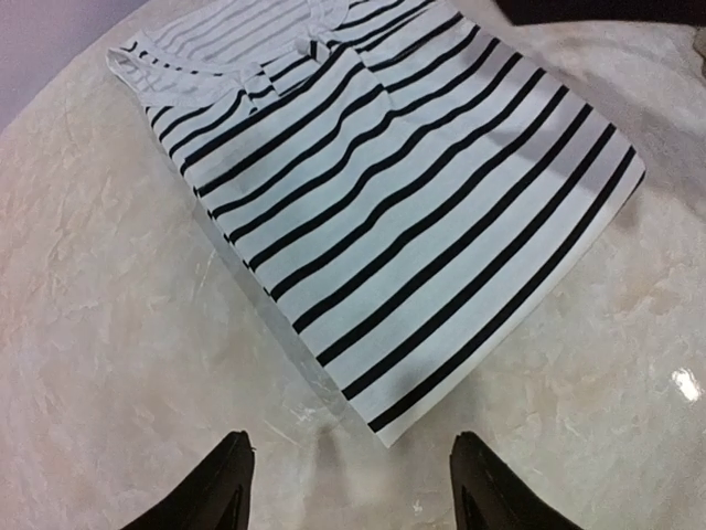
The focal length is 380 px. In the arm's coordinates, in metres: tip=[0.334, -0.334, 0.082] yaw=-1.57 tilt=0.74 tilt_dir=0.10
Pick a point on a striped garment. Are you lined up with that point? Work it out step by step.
Striped garment: pixel (408, 182)
Going straight down, the gripper lands at: (364, 425)
Offset right in the picture ≈ 0.022 m
Offset up in the picture ≈ 0.113 m
Picture right, in the arm's axes = (cos(yaw), sin(yaw)) = (cos(-1.57), sin(-1.57)) = (0.001, -1.000)
Picture up, in the arm's axes = (-sin(yaw), cos(yaw)) = (1.000, 0.001)
Move = offset right · picture right + offset up · picture up = 0.022 · (0.001, -1.000) + 0.113 · (1.000, 0.001) = (0.113, -0.022) m
New position = tip + move = (0.334, -0.334) + (0.113, -0.022) = (0.447, -0.356) m
Length of the move = √(0.113² + (-0.022)²) = 0.115 m
Lined up (within 0.02 m)? 0.115 ≥ 0.02, so no
